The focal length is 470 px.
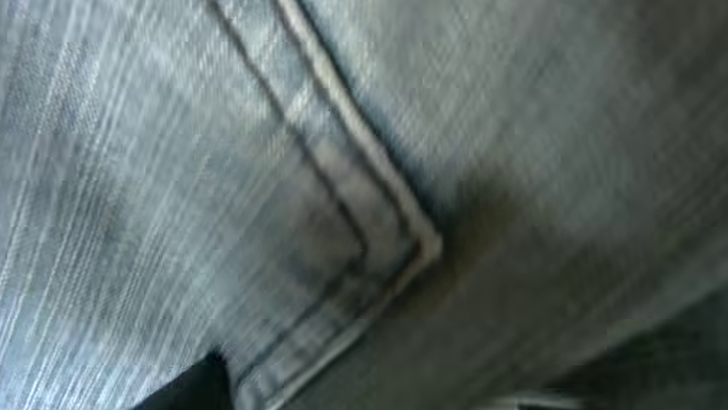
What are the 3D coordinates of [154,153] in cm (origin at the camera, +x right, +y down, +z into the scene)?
(-3.5, -0.9, 8.0)

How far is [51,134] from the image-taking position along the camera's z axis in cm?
7.8

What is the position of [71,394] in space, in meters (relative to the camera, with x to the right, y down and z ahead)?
(-0.064, 0.042, 0.103)

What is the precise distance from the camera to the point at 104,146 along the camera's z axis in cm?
7.9

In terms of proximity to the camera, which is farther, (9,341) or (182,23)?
(9,341)

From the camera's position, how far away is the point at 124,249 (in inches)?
3.48

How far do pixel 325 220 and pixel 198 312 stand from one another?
34mm

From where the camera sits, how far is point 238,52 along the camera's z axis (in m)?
0.074

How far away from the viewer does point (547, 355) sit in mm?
87

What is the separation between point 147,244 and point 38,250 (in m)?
0.020

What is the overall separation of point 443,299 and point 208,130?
5.1 cm

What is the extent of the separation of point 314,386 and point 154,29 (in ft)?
0.232

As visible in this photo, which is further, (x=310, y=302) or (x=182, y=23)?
(x=310, y=302)

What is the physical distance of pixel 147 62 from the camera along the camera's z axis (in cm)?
7.4

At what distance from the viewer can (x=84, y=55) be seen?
0.073 m

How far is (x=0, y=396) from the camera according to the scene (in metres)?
0.102

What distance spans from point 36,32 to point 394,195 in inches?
2.39

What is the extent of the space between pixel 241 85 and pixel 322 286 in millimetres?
40

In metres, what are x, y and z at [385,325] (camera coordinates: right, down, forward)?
(0.004, 0.023, 0.090)

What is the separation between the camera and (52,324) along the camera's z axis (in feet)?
0.310
